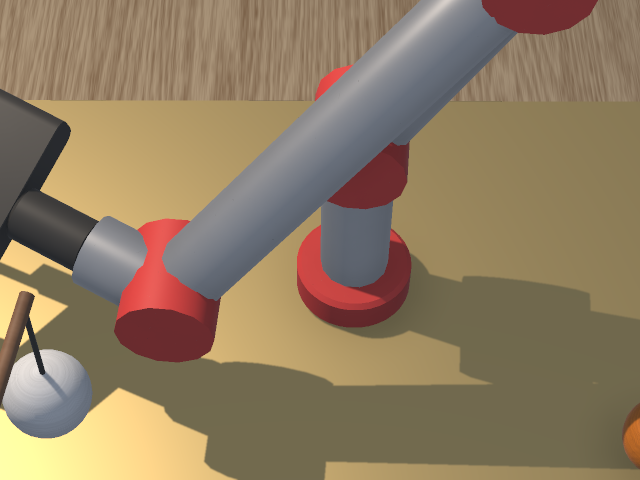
Point x=533, y=155 is how far from the camera, in cm? Tell me briefly. Answer: 130.1 cm, roughly.
Depth to point x=24, y=85, please. Give it in cm. Answer in a sentence. Answer: It's 221.5 cm away.
Between point x=154, y=280 and the ball @ x=47, y=394, how far is it, in cm? Tell me briefly. Answer: Around 17.1 cm.
Is point x=572, y=111 or the ball @ x=47, y=394 the nearer one? Tell me briefly. Answer: Looks like the ball @ x=47, y=394.
Would you say point x=151, y=349 or point x=428, y=55 is farther from the camera? Answer in a sentence. Answer: Point x=151, y=349 is more distant.
What distance is point x=154, y=280 from the camera at, in cm? Tell me briefly. Answer: Roughly 101.5 cm from the viewpoint.
how far apart point x=107, y=319 and point x=24, y=85
Give it in cm. Tell me briefly. Answer: Best guess: 111.0 cm.
Range to point x=107, y=319, in cm? Tell me briefly. Answer: Estimated at 119.0 cm.
